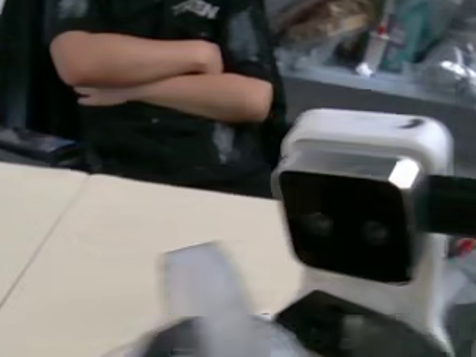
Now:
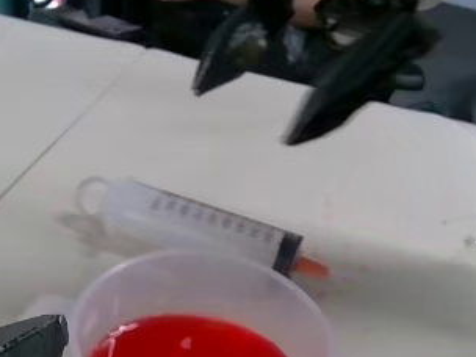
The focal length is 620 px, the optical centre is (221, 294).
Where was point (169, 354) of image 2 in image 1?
out of view
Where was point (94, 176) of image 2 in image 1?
[57, 332]
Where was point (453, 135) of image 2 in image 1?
hidden
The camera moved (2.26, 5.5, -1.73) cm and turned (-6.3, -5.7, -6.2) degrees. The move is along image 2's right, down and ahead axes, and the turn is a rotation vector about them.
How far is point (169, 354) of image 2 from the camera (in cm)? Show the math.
In image 1: out of view, so can't triangulate
Depth ≈ 24.7 cm
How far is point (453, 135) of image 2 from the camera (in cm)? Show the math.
In image 1: hidden, so can't triangulate
Depth ≈ 62.1 cm
